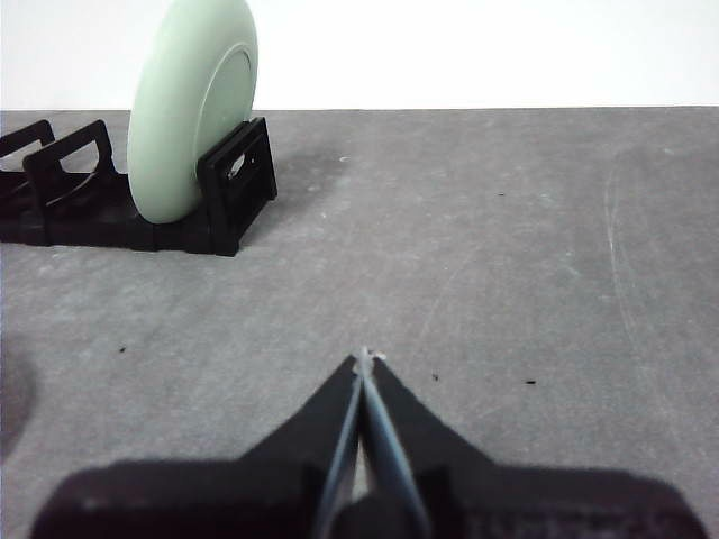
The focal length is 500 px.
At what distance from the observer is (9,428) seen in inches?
10.60

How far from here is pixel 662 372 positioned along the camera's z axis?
11.08 inches

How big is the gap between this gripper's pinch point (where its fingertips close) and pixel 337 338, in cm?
18.6

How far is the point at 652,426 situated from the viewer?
0.252 m

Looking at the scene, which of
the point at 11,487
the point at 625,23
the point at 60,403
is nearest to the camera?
the point at 11,487

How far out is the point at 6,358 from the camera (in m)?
0.315

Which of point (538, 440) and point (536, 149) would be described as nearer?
point (538, 440)

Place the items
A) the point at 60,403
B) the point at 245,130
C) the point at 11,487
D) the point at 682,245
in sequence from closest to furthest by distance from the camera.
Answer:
the point at 11,487 → the point at 60,403 → the point at 682,245 → the point at 245,130

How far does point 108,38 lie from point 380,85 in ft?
1.304

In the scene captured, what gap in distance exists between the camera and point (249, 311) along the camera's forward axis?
1.133 feet

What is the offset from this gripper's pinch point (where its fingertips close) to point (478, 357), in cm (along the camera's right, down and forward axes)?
(6.4, 2.7, 16.4)

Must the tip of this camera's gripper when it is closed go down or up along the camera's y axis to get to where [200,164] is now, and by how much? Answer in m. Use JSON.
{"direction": "up", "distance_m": 0.101}

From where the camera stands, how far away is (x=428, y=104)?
0.720 meters

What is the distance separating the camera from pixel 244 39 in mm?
390

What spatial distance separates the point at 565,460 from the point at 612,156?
1.323 feet

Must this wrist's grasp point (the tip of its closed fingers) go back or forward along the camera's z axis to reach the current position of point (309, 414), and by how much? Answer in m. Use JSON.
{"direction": "back", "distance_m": 0.040}

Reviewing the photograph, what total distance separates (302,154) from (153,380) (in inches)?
14.14

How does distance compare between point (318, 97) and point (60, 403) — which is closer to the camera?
point (60, 403)

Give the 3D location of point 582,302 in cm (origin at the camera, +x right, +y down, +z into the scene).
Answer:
(14.1, 2.3, 33.6)

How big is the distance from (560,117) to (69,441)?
0.632 metres

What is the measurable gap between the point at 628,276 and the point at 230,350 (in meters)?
0.275

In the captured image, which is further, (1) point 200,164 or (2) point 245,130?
(2) point 245,130

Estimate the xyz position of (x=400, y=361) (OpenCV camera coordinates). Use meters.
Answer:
(0.019, 0.055, 0.298)

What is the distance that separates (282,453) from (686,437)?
0.241m

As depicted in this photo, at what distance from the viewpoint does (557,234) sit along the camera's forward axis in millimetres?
411

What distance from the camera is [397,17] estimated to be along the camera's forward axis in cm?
66.6

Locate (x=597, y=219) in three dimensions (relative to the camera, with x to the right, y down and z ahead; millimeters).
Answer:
(192, -41, 428)
